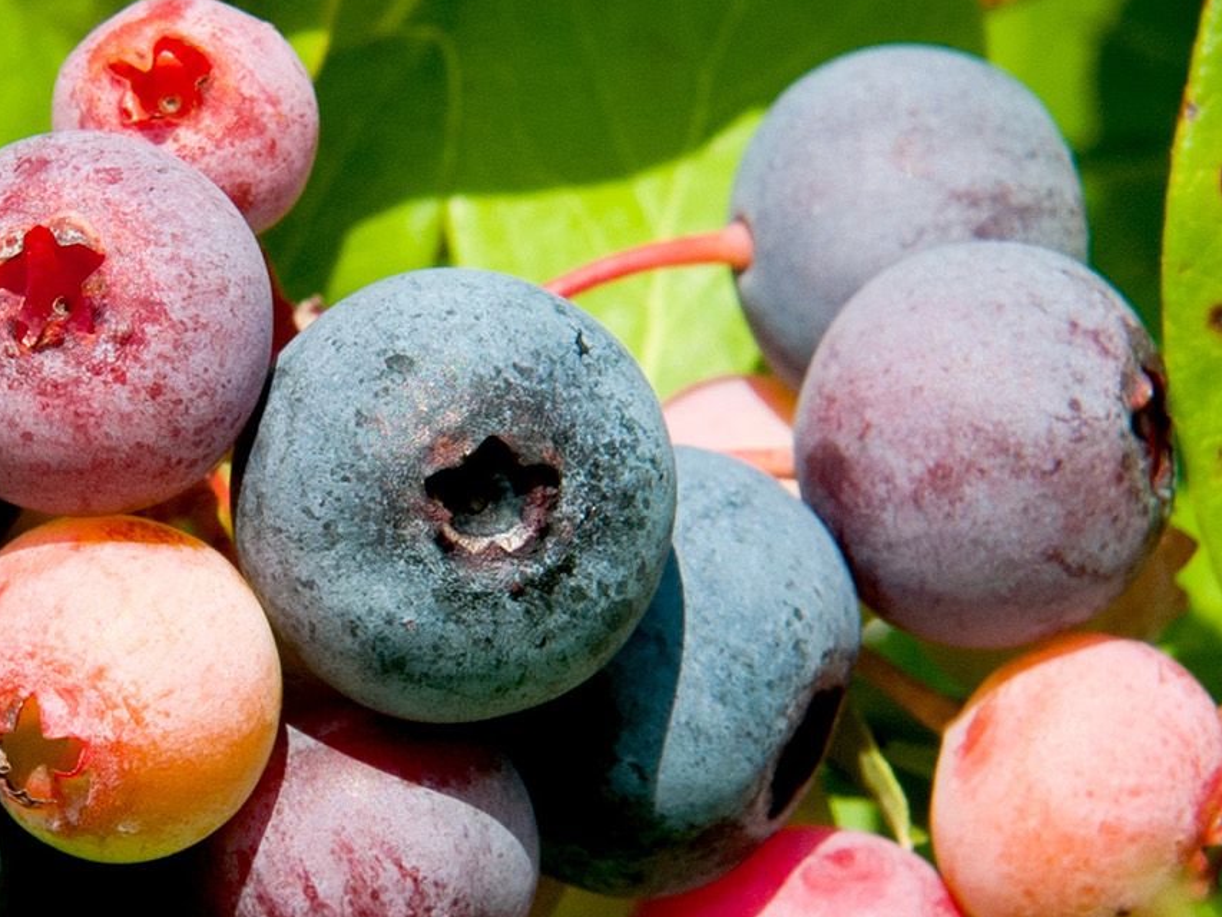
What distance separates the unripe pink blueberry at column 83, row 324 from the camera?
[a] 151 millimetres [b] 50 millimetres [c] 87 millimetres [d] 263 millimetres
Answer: [c] 87 millimetres
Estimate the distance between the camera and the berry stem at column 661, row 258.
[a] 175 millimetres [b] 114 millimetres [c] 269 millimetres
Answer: [b] 114 millimetres
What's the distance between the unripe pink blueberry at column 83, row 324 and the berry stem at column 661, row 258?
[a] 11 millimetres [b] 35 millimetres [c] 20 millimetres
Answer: [b] 35 millimetres
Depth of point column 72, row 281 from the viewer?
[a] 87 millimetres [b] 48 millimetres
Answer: [a] 87 millimetres
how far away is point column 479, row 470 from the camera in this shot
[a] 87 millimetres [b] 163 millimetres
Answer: [a] 87 millimetres
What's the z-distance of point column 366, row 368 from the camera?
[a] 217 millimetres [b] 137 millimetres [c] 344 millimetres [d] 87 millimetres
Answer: [d] 87 millimetres
